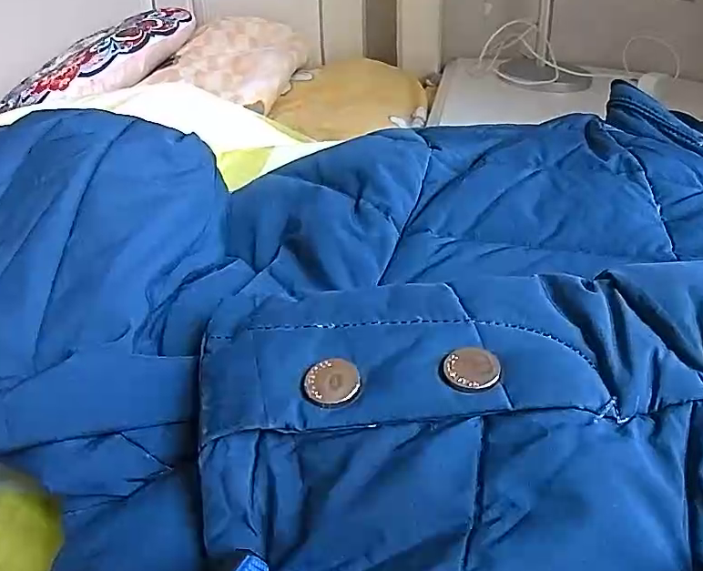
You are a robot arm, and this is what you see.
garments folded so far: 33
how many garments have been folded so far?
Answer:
33 garments
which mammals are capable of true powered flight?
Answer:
Bats are the only mammals capable of true powered flight.
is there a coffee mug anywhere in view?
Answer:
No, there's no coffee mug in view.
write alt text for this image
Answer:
A blue quilted jacket with two metal snap buttons on a cuff or flap lies on a bed with pillows behind it.
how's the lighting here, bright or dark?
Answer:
bright, looks like daylight
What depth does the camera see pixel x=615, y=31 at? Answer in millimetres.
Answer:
849 millimeters
